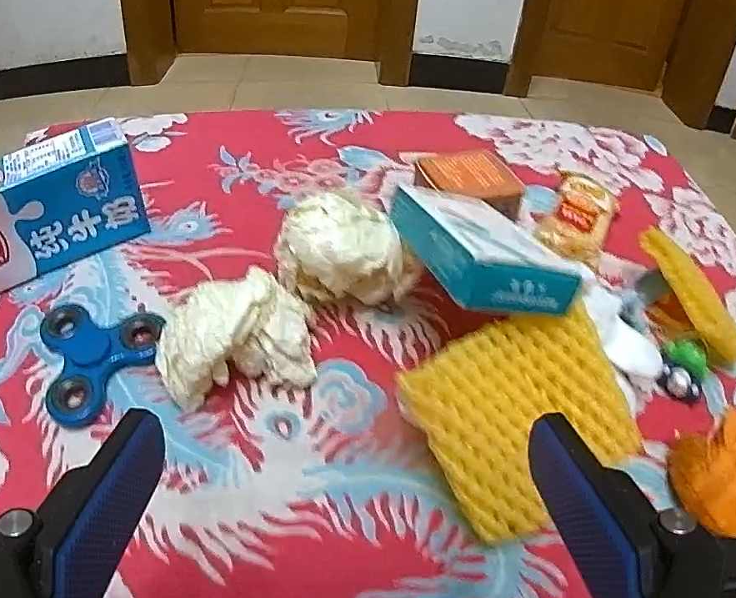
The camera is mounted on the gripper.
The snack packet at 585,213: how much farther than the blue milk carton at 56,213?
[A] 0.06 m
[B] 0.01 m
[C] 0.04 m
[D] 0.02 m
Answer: A
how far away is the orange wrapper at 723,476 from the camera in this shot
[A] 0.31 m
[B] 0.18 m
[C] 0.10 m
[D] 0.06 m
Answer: B
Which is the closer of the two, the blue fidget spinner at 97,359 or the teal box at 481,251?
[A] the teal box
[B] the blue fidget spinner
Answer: A
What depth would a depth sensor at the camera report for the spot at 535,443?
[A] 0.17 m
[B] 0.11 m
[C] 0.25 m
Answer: B
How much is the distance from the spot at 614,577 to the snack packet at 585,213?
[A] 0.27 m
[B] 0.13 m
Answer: A
